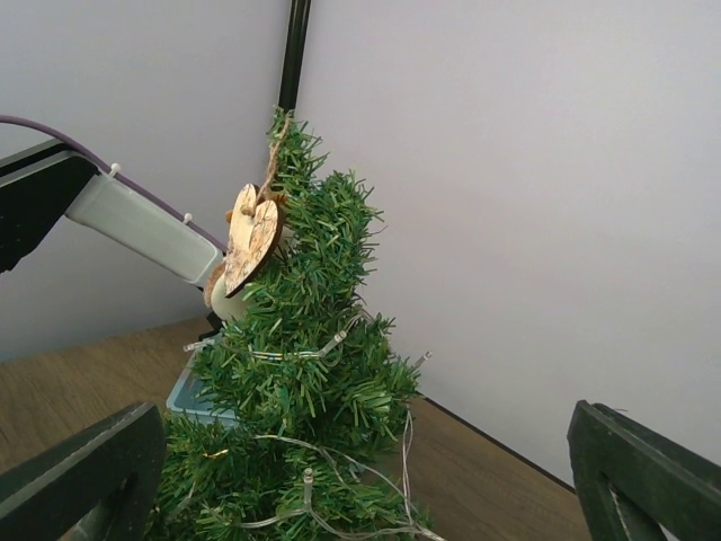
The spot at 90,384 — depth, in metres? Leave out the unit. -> 0.697
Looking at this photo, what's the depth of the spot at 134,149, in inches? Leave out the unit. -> 31.6
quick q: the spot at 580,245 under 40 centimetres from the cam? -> nope
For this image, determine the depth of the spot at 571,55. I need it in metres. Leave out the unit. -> 0.634
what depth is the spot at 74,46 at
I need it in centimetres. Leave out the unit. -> 67.7
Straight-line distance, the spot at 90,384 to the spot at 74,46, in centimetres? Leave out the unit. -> 53.2
